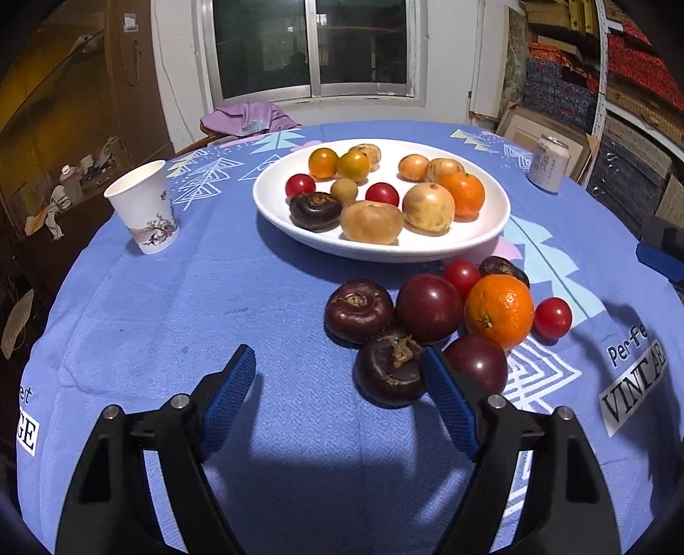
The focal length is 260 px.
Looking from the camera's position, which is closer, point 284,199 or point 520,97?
point 284,199

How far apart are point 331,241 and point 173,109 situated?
1427 mm

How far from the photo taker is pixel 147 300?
180mm

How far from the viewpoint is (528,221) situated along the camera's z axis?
245 mm

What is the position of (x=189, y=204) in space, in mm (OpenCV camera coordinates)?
(-199, -103, 300)

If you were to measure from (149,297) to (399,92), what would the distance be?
5.141 ft

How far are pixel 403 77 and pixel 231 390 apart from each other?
164.5cm

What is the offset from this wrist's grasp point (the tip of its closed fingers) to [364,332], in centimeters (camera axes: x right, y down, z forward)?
(1.5, -0.7, 1.1)

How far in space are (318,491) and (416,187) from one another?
0.22 m

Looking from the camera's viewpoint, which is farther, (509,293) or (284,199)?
(284,199)

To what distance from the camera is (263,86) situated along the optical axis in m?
1.10

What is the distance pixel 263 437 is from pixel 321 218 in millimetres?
163

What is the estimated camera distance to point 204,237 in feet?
0.79

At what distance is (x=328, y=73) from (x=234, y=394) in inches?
60.12

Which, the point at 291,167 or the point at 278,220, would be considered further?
the point at 291,167

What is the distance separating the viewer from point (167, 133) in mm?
994

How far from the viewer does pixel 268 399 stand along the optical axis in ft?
0.43

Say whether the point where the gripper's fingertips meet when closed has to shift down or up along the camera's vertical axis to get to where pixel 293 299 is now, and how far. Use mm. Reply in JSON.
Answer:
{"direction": "up", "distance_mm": 22}

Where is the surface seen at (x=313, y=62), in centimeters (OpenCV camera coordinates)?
(-12.7, -113.9, 101.3)

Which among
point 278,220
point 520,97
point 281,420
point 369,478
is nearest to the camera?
point 369,478

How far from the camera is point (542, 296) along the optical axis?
0.555 ft

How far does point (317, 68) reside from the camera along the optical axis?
1041 millimetres

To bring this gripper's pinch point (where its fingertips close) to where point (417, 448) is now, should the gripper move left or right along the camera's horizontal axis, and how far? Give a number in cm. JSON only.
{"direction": "right", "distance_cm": 4.0}

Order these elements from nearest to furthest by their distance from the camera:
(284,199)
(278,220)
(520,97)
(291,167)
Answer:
1. (278,220)
2. (284,199)
3. (291,167)
4. (520,97)

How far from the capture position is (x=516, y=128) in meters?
1.03

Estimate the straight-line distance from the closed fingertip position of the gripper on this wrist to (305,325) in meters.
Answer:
0.04

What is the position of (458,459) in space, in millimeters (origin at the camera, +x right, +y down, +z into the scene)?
(61, 90, 101)
